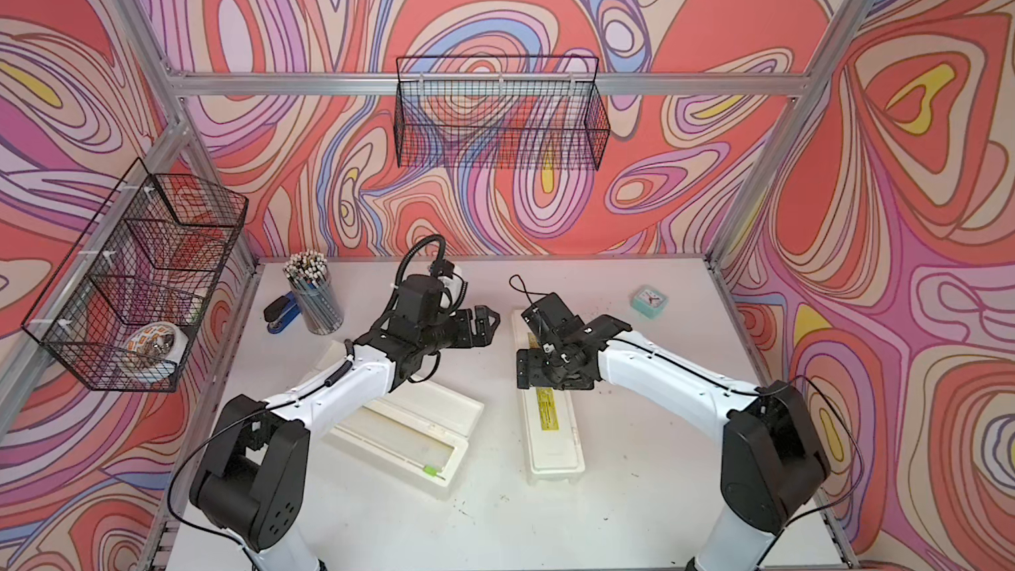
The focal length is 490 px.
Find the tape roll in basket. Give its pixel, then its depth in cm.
(156, 340), 74.3 cm
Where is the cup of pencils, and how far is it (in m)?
(308, 272), 0.953 m
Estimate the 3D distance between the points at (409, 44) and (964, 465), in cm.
105.0
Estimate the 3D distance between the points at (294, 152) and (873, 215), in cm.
106.7
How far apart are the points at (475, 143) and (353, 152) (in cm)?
26.1
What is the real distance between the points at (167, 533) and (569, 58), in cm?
111.2
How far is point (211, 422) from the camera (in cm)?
96.2
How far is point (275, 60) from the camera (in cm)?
89.7
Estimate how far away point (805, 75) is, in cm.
90.5
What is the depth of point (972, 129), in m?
0.637
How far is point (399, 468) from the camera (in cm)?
81.8
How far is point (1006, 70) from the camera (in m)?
0.596
